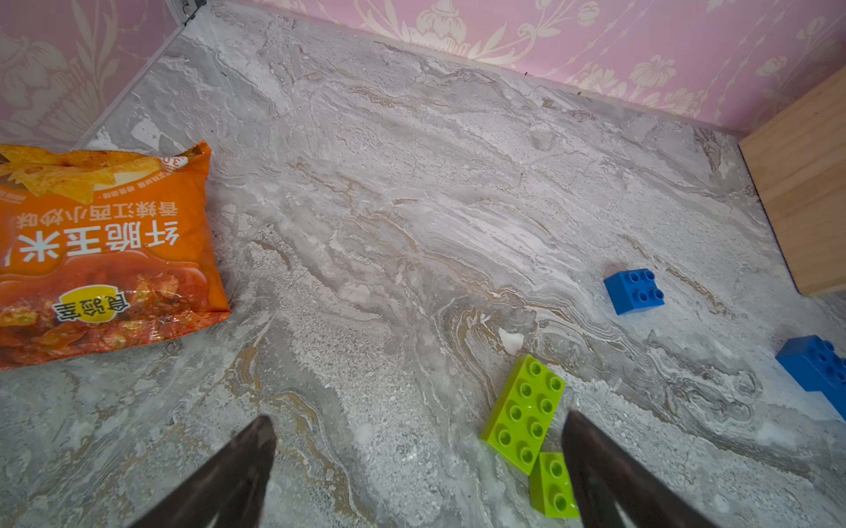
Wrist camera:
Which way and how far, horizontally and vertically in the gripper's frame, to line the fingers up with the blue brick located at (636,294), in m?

The in-plane displacement from the gripper axis to the blue brick located at (636,294) amounts to 0.179 metres right and 0.047 metres down.

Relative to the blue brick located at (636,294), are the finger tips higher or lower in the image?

In the image, the finger tips appear lower than the blue brick located at (636,294).

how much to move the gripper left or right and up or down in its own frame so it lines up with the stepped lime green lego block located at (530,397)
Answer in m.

The sideways and vertical offset from the gripper's axis to the stepped lime green lego block located at (530,397) is 0.075 metres right and 0.081 metres down.

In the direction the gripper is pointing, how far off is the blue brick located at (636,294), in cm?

The forward offset of the blue brick located at (636,294) from the gripper's fingertips along the gripper's pointing direction is 14.5 centimetres.

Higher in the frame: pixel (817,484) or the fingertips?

The fingertips are higher in the frame.

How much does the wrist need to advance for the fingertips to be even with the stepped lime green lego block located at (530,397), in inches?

In the gripper's forward direction, the gap from the tips to the stepped lime green lego block located at (530,397) measures 3.1 inches.

